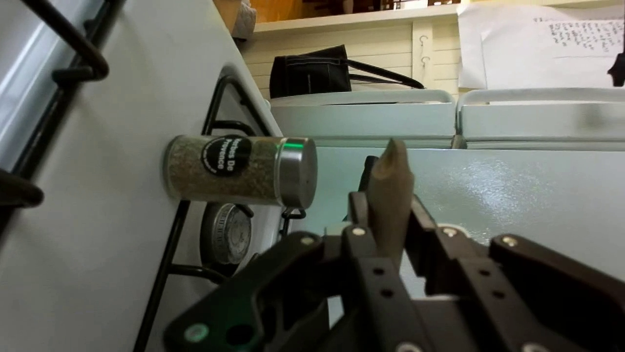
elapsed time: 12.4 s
Operator: From the camera, how far is the black burner grate located at (171, 244)? Measure in millimeters.
Robot: 235
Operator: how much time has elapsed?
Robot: 12.4 s
Operator: Checking: how far is the small spice jar located at (235, 169) from my camera right now? Measure in millimeters.
Robot: 208
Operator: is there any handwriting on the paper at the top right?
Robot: yes, there is
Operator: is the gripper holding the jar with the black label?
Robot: no, it doesn't seem to be
Operator: distance from camera to the spot at (427, 32)? Measure in millimeters.
Robot: 1571
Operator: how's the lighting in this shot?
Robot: fairly dim, with some glare on the right
